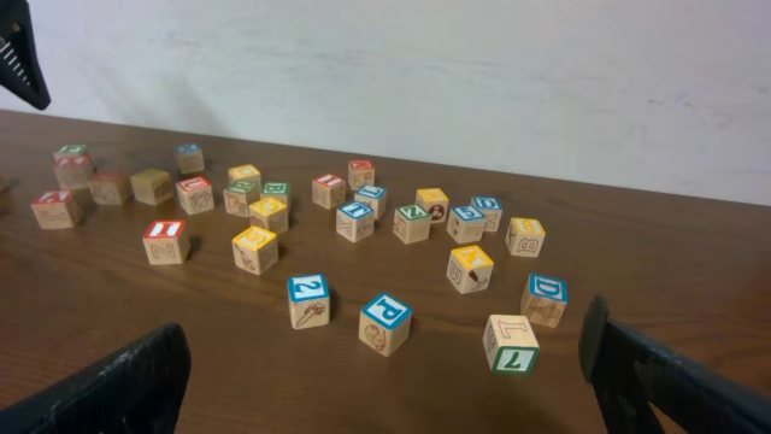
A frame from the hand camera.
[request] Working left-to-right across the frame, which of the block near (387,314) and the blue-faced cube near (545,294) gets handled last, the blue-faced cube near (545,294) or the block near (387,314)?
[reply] the blue-faced cube
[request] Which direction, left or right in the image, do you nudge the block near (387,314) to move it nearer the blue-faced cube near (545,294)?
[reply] right
